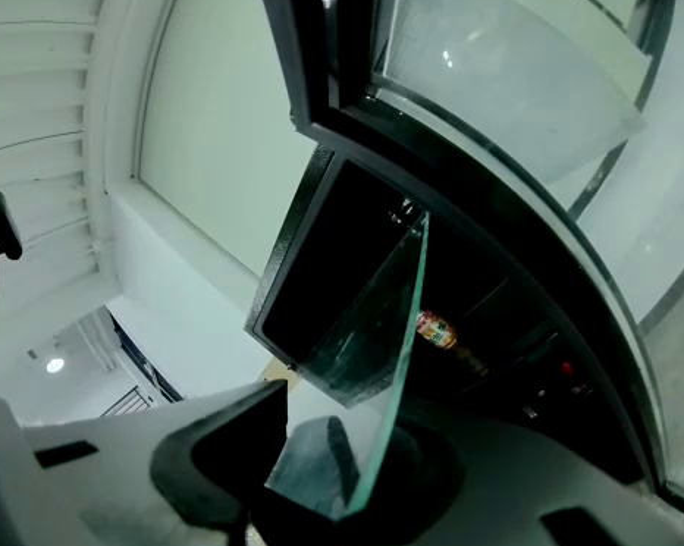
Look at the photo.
Give me the depth of the spot at (x=288, y=235). A rough figure will do. 23 cm
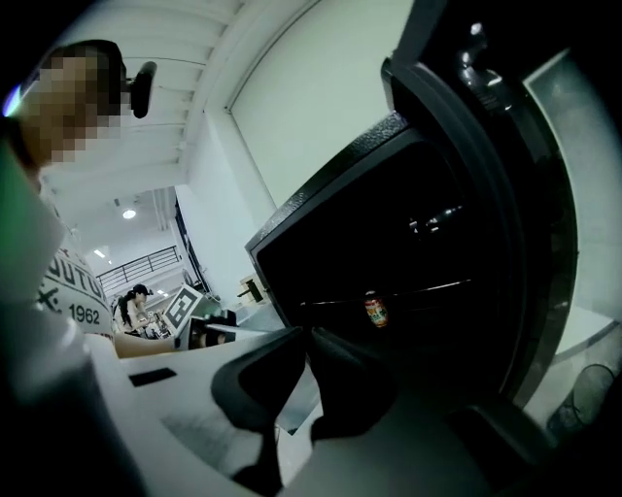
Give me the depth of the spot at (x=244, y=285). A rough figure will do. 101 cm
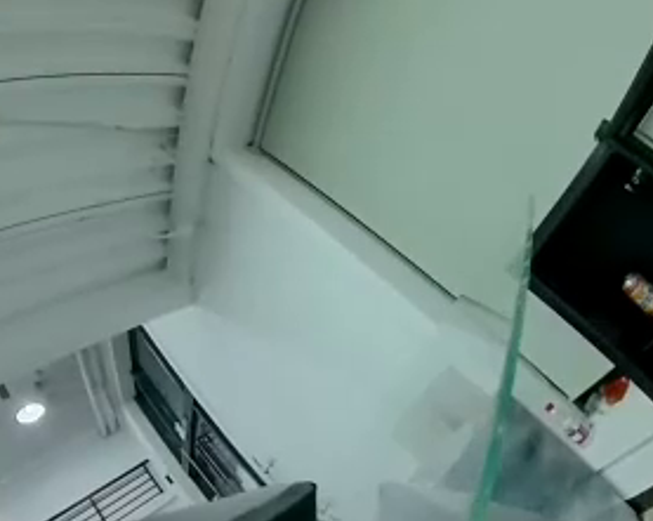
Give me the depth of the spot at (x=387, y=413). A rough figure will do. 160 cm
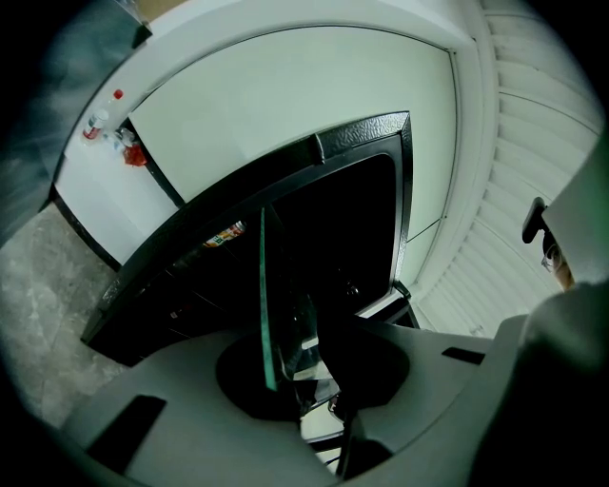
Give me the depth of the spot at (x=424, y=312). A rough figure will do. 272 cm
